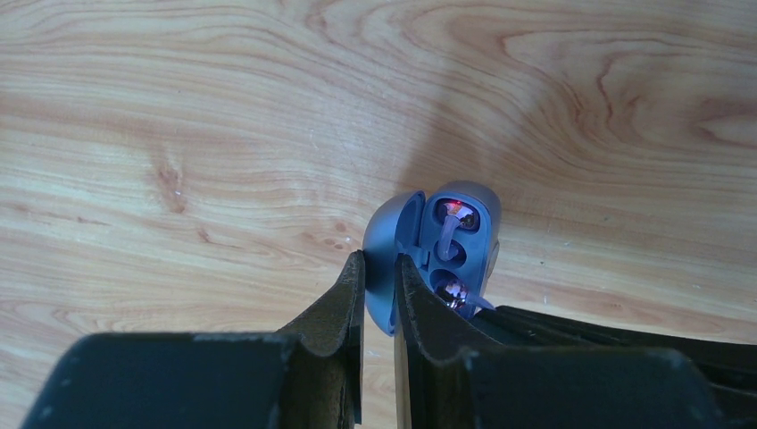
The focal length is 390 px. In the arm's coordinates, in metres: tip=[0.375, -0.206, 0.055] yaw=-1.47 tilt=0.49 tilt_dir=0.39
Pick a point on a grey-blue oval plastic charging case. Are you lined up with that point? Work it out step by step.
Grey-blue oval plastic charging case: pixel (403, 230)
Spot straight below the gripper: (395, 218)
Offset right in the picture ~ 0.008 m
Offset up in the picture ~ 0.017 m, ignoring height (the point only appears below the landing spot because of the viewpoint)
Picture right, in the arm's axes = (cos(yaw), sin(yaw)) = (cos(-1.47), sin(-1.47)) = (0.101, -0.995)
Picture up, in the arm's axes = (-sin(yaw), cos(yaw)) = (0.995, 0.101)
Move = offset right * picture right + offset up * picture up = 0.008 * (0.101, -0.995) + 0.017 * (0.995, 0.101) = (0.018, -0.006) m
New position = tip + move = (0.375, -0.206) + (0.018, -0.006) = (0.393, -0.212) m
Distance to move = sqrt(0.018**2 + (-0.006)**2) = 0.019 m
Lined up (within 0.02 m)? 0.019 < 0.02, so yes
